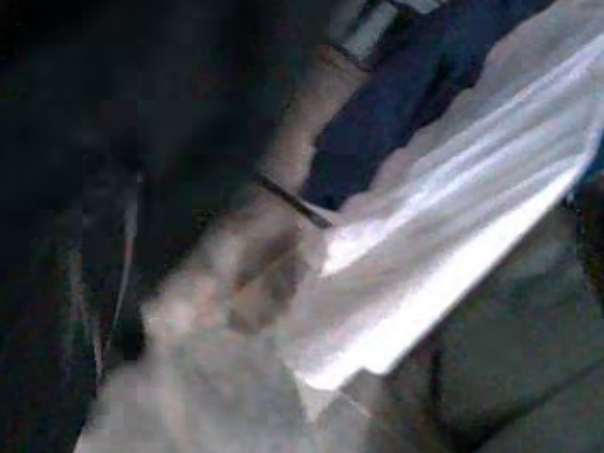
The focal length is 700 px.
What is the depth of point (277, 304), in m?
1.203
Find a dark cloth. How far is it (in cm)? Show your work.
Location: (436, 60)
Edge pixels: (401, 37), (456, 93)
Size in the image = √((456 − 401)² + (93 − 37)²) = 78 px
Actual size ≈ 9.2 cm
Distance = focal length × actual size / size in the image = 700 × 9.2 / 78 = 82.6 cm
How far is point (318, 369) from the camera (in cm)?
88.6
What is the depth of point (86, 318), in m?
0.080
